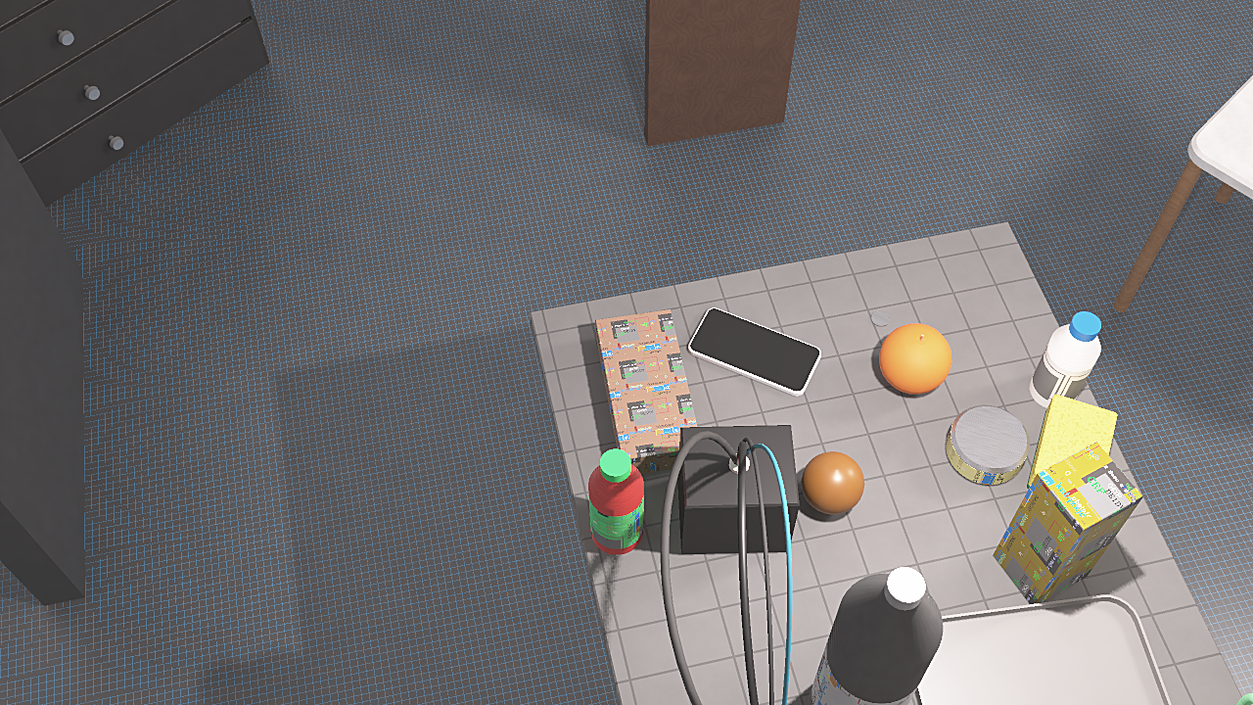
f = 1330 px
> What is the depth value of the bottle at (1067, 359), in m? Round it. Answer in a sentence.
From where the picture was taken, the bottle at (1067, 359) is about 1.4 m away.
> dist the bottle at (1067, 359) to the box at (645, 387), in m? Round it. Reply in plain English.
Straight-line distance, the bottle at (1067, 359) to the box at (645, 387): 0.5 m.
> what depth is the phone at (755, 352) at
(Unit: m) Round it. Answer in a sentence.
From the viewpoint of this photo, the phone at (755, 352) is 1.5 m away.
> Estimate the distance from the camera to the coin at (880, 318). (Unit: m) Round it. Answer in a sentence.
The coin at (880, 318) lies at roughly 1.6 m from the camera.
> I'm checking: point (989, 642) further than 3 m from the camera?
Nope.
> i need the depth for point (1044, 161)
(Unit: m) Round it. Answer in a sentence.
Point (1044, 161) sits 2.8 m from the camera.
